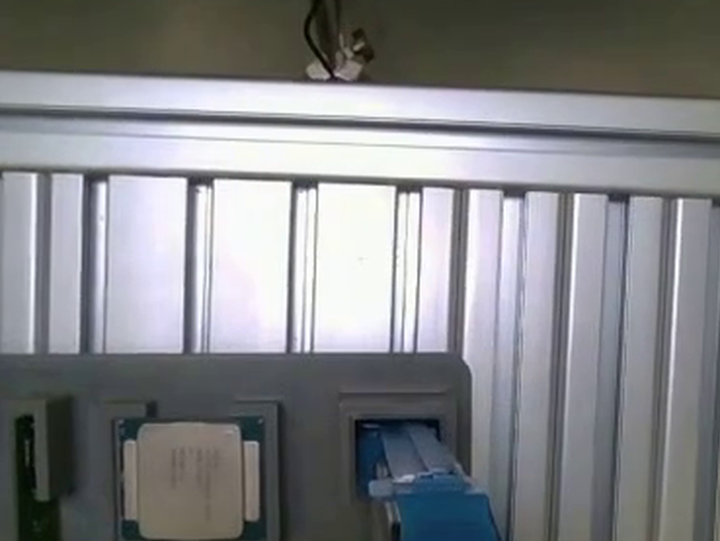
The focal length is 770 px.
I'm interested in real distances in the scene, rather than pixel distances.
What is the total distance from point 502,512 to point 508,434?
30 millimetres

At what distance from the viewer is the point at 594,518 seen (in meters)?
0.28

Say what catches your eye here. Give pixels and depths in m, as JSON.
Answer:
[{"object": "CPU chip", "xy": [194, 477], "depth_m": 0.266}]

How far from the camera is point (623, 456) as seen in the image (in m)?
0.28

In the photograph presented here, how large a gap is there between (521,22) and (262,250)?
0.96 meters

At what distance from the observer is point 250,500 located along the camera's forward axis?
0.879ft

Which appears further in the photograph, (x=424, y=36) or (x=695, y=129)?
(x=424, y=36)

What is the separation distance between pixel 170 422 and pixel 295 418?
0.146 ft

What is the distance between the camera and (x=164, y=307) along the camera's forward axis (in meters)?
0.29

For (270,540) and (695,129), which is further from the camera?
(695,129)

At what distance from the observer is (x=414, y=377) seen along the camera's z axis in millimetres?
281

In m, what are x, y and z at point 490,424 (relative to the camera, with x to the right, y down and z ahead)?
(0.050, 0.059, 0.287)

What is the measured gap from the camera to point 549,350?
0.949 feet

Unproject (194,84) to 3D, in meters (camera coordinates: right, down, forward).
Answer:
(-0.062, -0.068, 0.297)

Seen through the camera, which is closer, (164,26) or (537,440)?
(537,440)

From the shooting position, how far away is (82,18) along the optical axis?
1162 millimetres

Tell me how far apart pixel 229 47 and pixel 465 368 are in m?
0.96

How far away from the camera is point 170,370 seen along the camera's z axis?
28.3 centimetres
